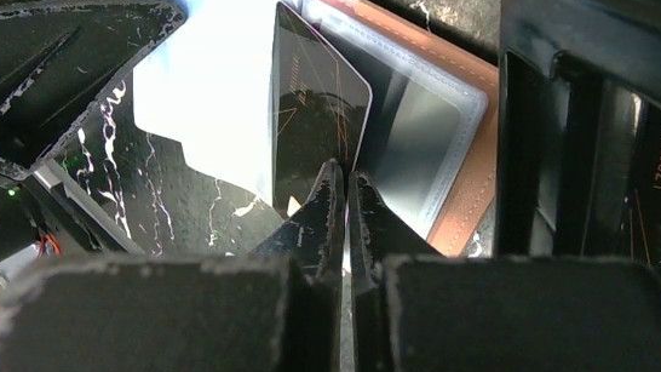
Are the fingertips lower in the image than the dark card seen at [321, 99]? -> yes
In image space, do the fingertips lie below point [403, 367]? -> no
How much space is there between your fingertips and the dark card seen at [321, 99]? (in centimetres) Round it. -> 3
